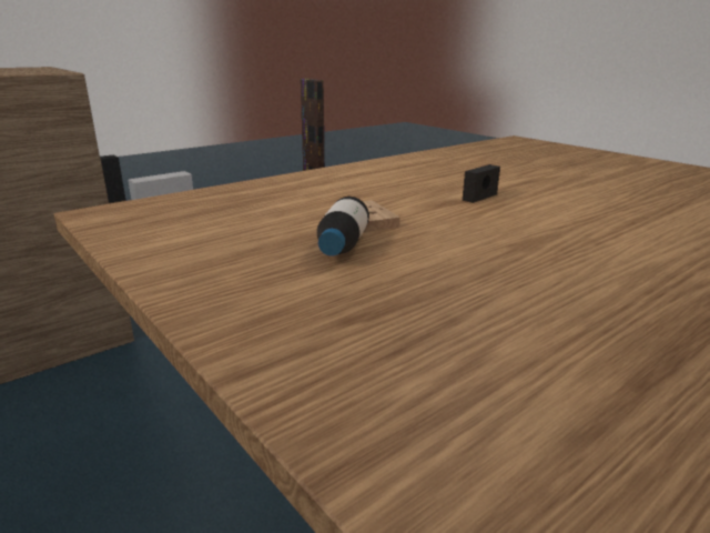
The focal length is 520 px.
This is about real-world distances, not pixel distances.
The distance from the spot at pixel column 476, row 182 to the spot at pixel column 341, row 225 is 0.323 metres.
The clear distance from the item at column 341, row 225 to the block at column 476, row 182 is 0.232 metres.
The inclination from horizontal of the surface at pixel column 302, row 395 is 0°.
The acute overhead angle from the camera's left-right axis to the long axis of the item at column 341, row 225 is 79°.
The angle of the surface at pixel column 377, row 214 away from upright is 89°.
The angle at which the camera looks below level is 24°.
